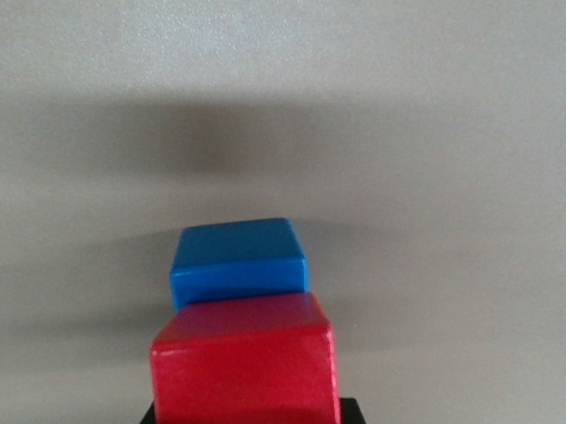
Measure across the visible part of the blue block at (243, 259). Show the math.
Actual size ≈ 4.8 cm
Opposite edges: (171, 270), (303, 251)
Size in pixels = √((303 - 171)² + (270 - 251)²) = 133 px
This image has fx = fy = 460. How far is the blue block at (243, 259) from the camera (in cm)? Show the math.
Distance = focal length · actual size / size in pixels = 460 · 4.8 / 133 = 16.6 cm
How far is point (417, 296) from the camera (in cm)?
23.5
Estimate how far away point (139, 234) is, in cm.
20.4
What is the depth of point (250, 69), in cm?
18.6
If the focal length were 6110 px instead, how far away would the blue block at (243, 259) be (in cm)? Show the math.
Distance = focal length · actual size / size in pixels = 6110 · 4.8 / 133 = 220.5 cm
